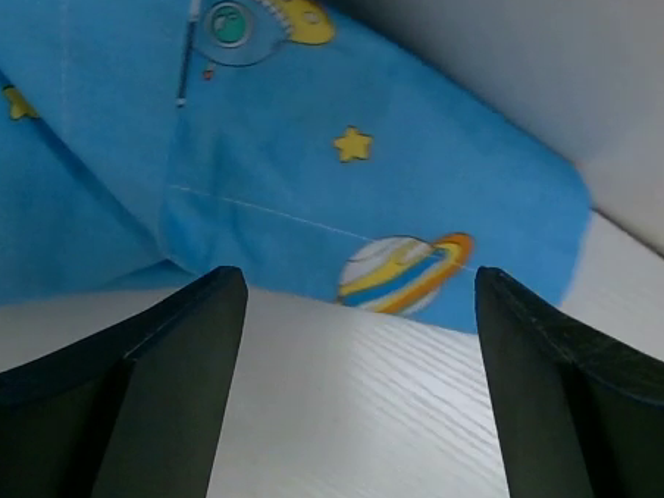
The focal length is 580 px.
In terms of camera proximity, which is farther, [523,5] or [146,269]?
[146,269]

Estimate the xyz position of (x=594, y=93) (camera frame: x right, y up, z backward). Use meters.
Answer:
(0.085, 0.050, -0.177)

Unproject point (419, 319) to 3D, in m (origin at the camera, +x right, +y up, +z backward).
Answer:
(0.033, -0.026, -0.215)

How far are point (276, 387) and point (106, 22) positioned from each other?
130 mm

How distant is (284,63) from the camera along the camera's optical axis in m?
0.18

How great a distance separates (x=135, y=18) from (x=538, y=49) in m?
0.12

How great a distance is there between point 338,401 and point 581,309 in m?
0.11

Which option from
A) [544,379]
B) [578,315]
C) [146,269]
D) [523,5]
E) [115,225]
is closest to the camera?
[544,379]

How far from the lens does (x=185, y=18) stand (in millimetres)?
145

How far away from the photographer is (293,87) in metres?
0.19

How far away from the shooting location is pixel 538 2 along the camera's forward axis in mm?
156

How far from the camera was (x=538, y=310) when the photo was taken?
0.11 meters

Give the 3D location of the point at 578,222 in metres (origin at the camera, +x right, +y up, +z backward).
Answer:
(0.093, 0.010, -0.211)

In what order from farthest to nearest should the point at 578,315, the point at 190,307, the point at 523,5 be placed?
the point at 578,315 > the point at 523,5 > the point at 190,307

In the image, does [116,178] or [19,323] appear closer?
[116,178]

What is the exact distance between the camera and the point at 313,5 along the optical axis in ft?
0.61

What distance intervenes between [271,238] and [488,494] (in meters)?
0.13

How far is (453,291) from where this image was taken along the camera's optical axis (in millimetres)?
208

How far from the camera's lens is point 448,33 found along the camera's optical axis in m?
0.19

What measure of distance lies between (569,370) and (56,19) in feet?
0.46

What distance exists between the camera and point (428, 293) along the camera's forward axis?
20.7cm

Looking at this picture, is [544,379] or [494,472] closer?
[544,379]

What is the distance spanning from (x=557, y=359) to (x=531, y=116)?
147mm
